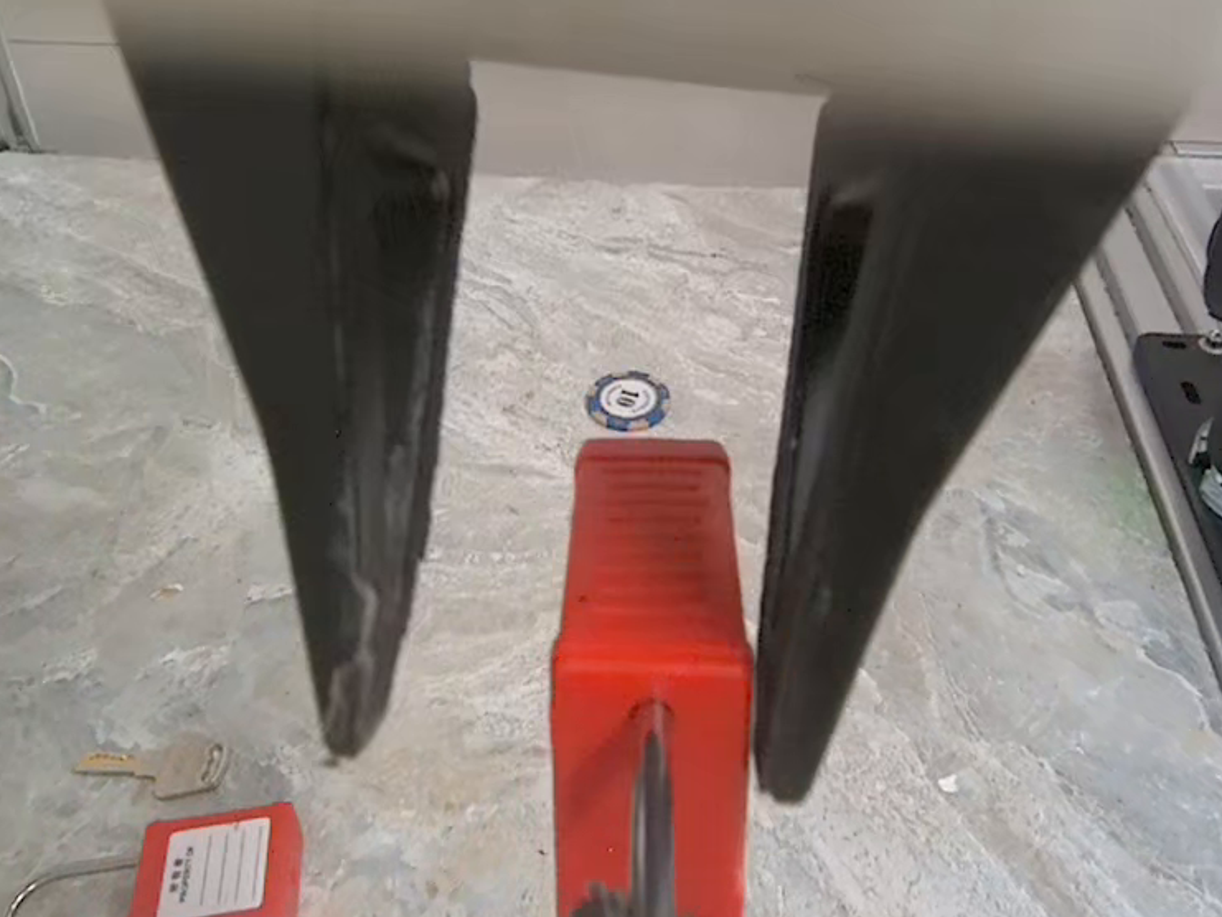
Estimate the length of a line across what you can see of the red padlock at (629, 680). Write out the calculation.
Actual size ≈ 2.0 cm
Opposite edges: (548, 678), (752, 685)
Size in pixels = √((752 − 548)² + (685 − 678)²) = 204 px
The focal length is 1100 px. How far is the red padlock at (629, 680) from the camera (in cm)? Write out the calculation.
Distance from the camera = focal length × actual size ÷ size in pixels = 1100 × 2.0 ÷ 204 = 10.8 cm
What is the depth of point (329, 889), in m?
0.352
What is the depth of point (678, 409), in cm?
53.0
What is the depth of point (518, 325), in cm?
58.7
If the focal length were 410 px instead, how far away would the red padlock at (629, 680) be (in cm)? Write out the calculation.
Distance from the camera = focal length × actual size ÷ size in pixels = 410 × 2.0 ÷ 204 = 4.0 cm
